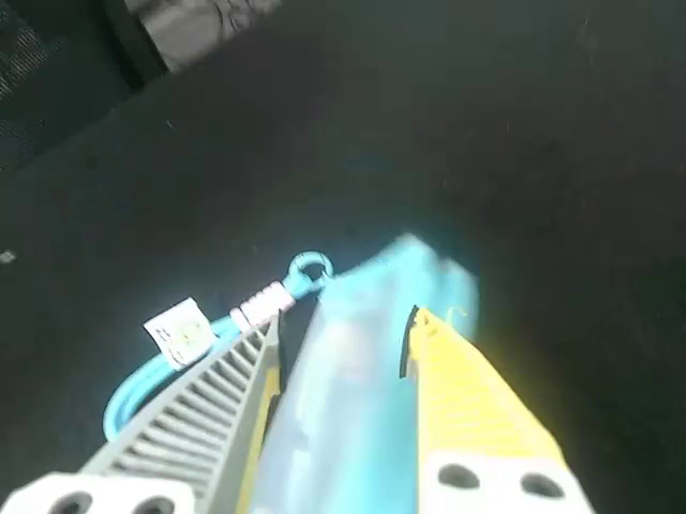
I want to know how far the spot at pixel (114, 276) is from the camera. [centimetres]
approximately 37.9cm
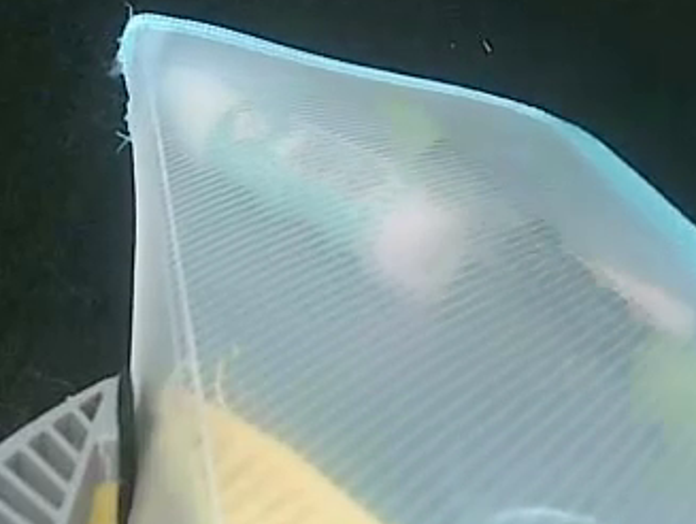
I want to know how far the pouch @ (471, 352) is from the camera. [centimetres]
approximately 20.7cm
